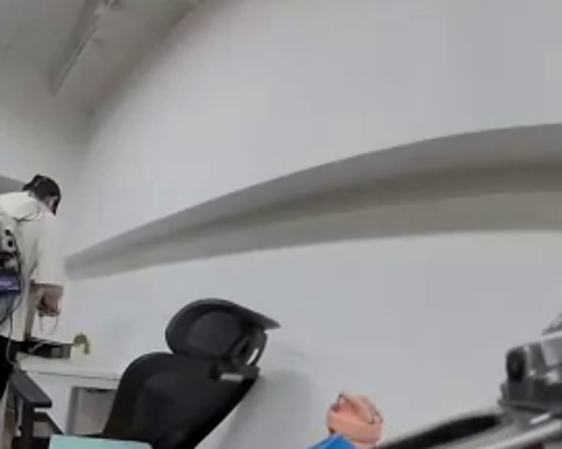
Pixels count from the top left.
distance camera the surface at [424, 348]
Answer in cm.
Around 73.0 cm.
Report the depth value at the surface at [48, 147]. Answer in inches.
The depth is 95.8 in.
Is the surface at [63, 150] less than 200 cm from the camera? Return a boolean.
false
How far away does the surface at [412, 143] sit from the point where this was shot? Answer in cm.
Approximately 80.3 cm.
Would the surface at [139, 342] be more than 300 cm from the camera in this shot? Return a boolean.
false
